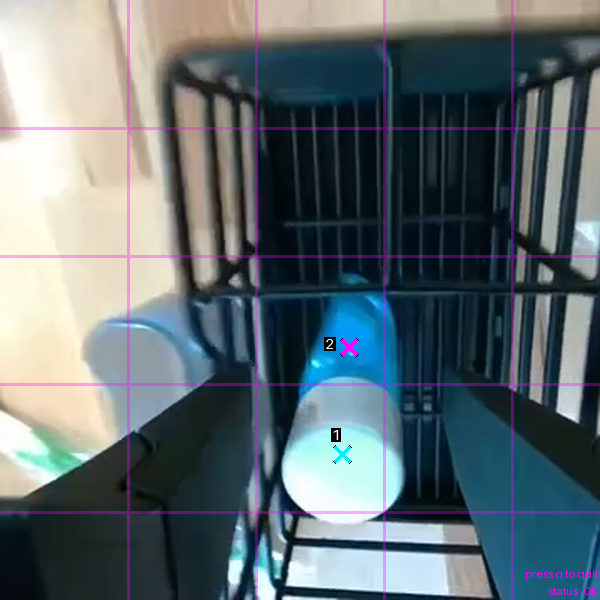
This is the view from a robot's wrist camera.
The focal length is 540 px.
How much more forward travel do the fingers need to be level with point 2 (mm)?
22 millimeters.
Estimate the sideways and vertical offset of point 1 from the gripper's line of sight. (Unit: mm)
2 millimeters to the left, then 5 millimeters down.
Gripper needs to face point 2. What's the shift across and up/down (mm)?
2 millimeters to the right, then 2 millimeters up.
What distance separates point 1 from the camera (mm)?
100 millimeters.
